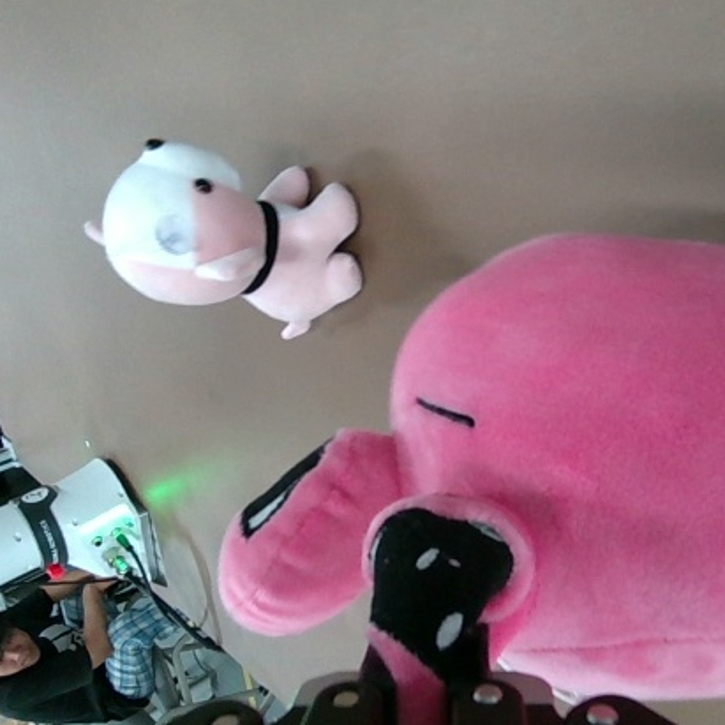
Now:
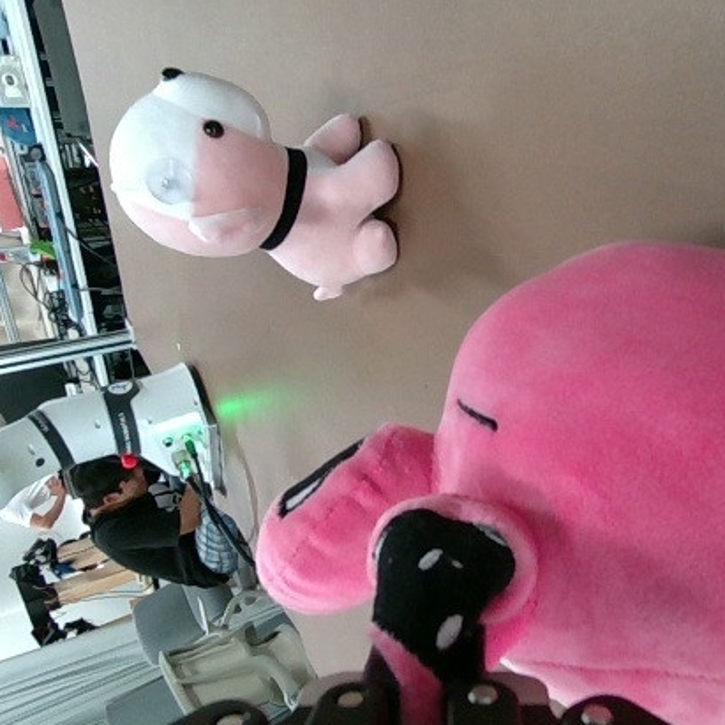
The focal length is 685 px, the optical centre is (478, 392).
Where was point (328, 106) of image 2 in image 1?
[269, 165]
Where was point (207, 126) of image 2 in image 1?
[197, 184]
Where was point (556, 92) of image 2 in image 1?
[507, 114]
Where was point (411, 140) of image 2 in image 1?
[366, 177]
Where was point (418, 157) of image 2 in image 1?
[375, 192]
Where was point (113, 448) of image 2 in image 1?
[38, 560]
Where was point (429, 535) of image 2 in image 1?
moved
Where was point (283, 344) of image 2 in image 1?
[230, 402]
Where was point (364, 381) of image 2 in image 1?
[335, 409]
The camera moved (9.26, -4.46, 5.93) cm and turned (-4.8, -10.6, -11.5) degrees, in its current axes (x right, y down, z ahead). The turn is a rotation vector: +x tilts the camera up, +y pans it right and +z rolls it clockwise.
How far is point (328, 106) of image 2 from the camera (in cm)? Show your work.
In image 1: (269, 165)
Lens distortion: small
Corrected for the turn = (269, 165) rotated by (4.8, 10.6, 11.5) degrees = (451, 83)
Shift in x = 451 - 328 = 123 px
Pixels from centre = 451 - 478 = -27 px
Depth = (focal length × move right - pixels from centre × move ahead) / shift = (685 × 9.26 - (-27) × 5.93) / 123 = (6343.1 - (-160.11)) / 123 = 6503.21 / 123 = 52.9 cm
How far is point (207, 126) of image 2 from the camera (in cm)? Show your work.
In image 1: (197, 184)
Lens distortion: small
Corrected for the turn = (197, 184) rotated by (4.8, 10.6, 11.5) degrees = (380, 93)
Shift in x = 380 - 207 = 173 px
Pixels from centre = 380 - 478 = -98 px
Depth = (focal length × move right - pixels from centre × move ahead) / shift = (685 × 9.26 - (-98) × 5.93) / 173 = (6343.1 - (-581.14)) / 173 = 6924.24 / 173 = 40.0 cm
